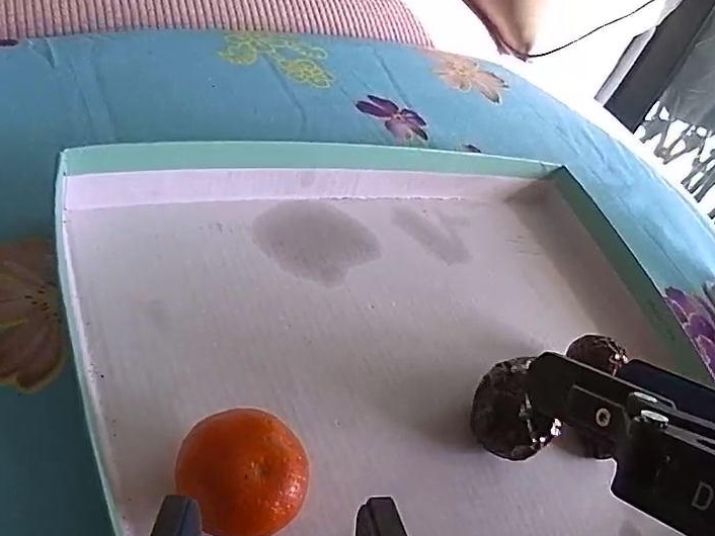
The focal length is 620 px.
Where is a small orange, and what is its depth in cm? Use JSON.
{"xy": [241, 465], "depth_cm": 16.9}
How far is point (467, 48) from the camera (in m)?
0.549
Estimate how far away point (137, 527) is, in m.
0.182
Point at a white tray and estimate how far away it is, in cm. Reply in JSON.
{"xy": [342, 291], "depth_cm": 26.4}
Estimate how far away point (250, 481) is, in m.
0.168
